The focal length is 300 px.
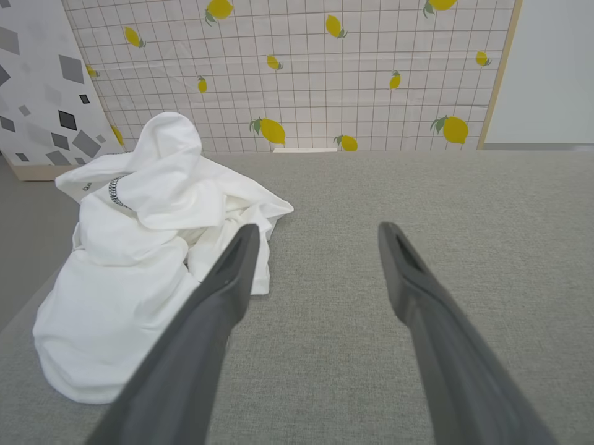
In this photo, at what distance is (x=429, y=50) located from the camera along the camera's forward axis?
31.66 inches

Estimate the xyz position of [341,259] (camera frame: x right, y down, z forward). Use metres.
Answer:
(0.043, 0.036, 0.297)

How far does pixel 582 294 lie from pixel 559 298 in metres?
0.02

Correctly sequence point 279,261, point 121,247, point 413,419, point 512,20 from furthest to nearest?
point 512,20 → point 279,261 → point 121,247 → point 413,419

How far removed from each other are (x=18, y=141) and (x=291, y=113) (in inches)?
42.22

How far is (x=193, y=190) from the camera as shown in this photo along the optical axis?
0.973ft

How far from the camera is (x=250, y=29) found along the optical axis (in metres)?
0.83

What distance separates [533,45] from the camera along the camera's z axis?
0.89m

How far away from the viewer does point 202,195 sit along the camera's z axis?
0.30 m

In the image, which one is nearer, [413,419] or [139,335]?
[413,419]

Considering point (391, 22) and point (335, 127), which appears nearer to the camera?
point (391, 22)

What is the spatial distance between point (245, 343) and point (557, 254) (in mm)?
300

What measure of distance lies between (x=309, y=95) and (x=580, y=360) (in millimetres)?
884

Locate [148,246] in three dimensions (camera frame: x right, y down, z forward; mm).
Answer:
(-127, 20, 262)

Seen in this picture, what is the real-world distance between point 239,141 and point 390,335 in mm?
931

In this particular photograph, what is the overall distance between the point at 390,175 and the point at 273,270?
8.93 inches

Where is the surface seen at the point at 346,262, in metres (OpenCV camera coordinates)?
(0.048, 0.038, 0.294)

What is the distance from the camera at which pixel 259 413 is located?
8.24 inches

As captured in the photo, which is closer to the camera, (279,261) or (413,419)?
(413,419)

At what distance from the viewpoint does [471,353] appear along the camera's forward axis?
61 millimetres

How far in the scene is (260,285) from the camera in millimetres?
268

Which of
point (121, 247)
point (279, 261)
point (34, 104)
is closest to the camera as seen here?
point (121, 247)

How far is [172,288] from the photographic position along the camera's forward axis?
0.25m
